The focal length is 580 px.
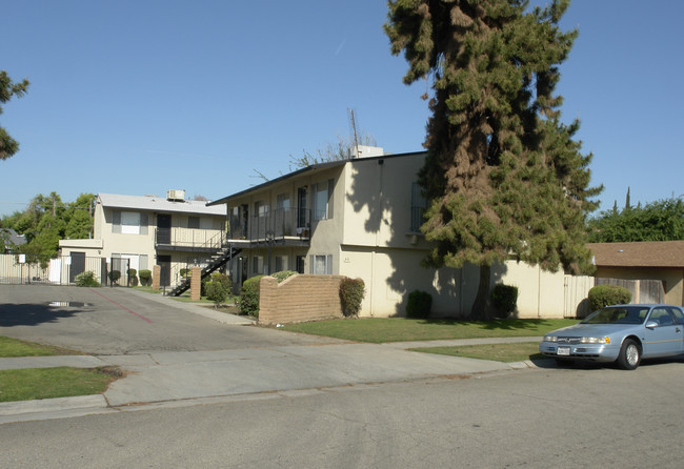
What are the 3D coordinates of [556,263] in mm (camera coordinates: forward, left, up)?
(18531, -6878, -929)

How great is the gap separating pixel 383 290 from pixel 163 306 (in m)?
9.68

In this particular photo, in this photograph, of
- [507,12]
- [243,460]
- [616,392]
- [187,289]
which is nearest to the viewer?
[243,460]

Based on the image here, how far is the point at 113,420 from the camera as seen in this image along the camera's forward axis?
7.69 meters

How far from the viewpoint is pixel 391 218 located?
23109 millimetres

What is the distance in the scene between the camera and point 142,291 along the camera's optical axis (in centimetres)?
3628

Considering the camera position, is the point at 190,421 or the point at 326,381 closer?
the point at 190,421

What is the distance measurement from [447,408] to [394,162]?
1565cm

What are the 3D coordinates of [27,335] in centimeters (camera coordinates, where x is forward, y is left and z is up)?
(1457, 793, -256)

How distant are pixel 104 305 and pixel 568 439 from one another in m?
21.7

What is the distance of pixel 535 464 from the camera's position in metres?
5.79

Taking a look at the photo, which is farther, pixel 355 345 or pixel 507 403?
pixel 355 345

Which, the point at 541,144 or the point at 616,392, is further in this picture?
the point at 541,144

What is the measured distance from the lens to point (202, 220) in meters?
46.5

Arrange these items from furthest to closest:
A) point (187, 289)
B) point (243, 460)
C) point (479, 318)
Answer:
point (187, 289)
point (479, 318)
point (243, 460)

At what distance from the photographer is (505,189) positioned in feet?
60.8

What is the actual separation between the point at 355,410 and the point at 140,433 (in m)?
2.99

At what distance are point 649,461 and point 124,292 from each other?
32.3m

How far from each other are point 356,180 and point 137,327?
9.68 meters

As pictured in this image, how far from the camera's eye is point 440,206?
19312mm

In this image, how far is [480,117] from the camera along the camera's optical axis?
756 inches

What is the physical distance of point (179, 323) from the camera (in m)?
19.0

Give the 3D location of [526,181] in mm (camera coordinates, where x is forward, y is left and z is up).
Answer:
(18984, -6077, 1749)
